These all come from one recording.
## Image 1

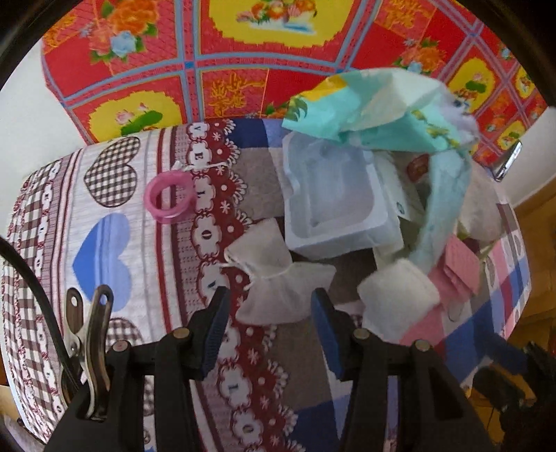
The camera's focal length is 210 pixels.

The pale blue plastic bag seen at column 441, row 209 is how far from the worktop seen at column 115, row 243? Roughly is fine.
roughly 26 cm
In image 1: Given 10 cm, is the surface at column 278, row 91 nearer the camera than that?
no
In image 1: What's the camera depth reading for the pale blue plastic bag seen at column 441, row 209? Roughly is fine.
roughly 12 cm
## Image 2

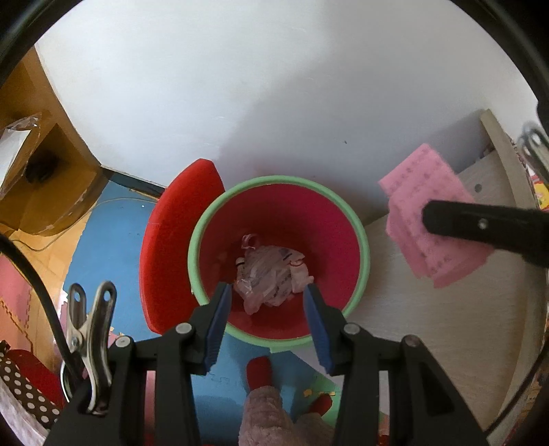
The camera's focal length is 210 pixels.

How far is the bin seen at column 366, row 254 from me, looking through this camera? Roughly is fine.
roughly 27 cm
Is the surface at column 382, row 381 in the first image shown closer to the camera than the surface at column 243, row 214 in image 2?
yes
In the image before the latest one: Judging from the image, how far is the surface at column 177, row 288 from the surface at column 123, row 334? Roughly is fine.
roughly 6 cm
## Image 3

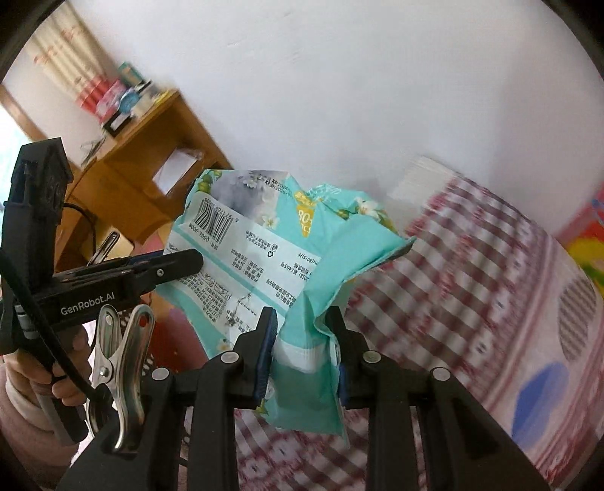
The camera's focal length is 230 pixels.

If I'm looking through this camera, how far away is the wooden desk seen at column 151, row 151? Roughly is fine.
roughly 96 cm
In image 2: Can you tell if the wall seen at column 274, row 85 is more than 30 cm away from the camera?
no
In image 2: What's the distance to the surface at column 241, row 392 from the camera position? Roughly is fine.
roughly 62 cm
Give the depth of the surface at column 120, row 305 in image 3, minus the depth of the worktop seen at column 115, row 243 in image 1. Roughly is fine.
-5 cm
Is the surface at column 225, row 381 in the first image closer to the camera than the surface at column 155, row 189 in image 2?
yes
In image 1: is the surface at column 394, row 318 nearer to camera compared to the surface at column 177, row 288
yes
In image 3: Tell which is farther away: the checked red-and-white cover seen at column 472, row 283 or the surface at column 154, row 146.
the surface at column 154, row 146
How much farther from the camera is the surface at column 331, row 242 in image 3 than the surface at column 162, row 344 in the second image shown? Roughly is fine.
7 cm
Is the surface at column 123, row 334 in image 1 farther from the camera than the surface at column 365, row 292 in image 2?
no
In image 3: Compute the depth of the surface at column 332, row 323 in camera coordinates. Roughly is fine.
roughly 10 cm
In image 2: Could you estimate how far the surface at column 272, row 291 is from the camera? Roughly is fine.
roughly 44 cm
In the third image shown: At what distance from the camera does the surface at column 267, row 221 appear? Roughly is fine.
roughly 16 cm
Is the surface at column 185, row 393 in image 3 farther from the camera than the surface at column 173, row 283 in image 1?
no
